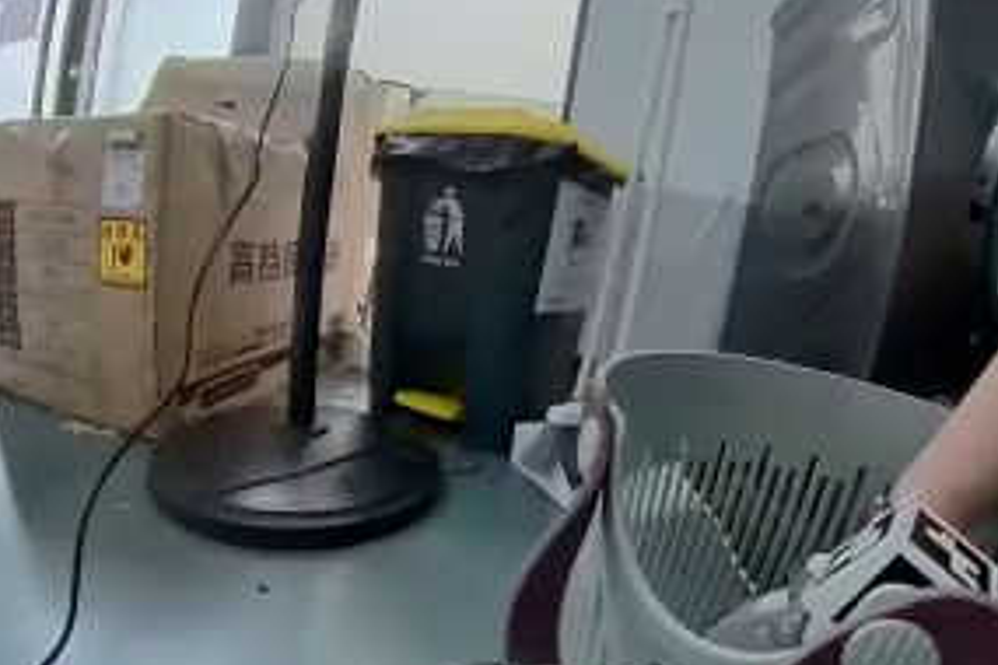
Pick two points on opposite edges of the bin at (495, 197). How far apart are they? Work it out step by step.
True size ≈ 50.6 cm
Opposite edges: (446, 419), (510, 111)
Apparent size = √((510 - 446)² + (419 - 111)²) = 315 px
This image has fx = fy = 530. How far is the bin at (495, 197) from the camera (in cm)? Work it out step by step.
Distance from the camera = focal length × true size / apparent size = 530 × 50.6 / 315 = 85.1 cm
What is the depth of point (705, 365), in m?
0.329
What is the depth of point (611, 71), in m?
1.005
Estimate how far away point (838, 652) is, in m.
0.086
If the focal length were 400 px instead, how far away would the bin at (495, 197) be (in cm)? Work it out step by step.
Distance from the camera = focal length × true size / apparent size = 400 × 50.6 / 315 = 64.3 cm
